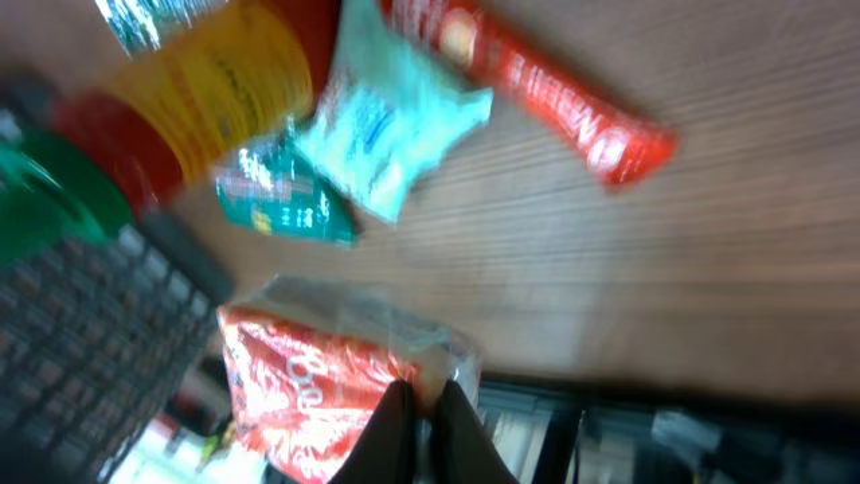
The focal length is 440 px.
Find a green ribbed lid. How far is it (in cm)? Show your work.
Pixel: (61, 196)
Endpoints: (43, 131), (65, 235)
Span in pixels = sqrt((65 - 43)^2 + (235 - 131)^2) = 106 px
Real span ≈ 3.3 cm
Distance = focal length * real span / span in pixels = 440 * 3.3 / 106 = 13.7 cm
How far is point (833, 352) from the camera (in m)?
0.229
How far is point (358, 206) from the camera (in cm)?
32.8
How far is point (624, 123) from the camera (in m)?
0.187
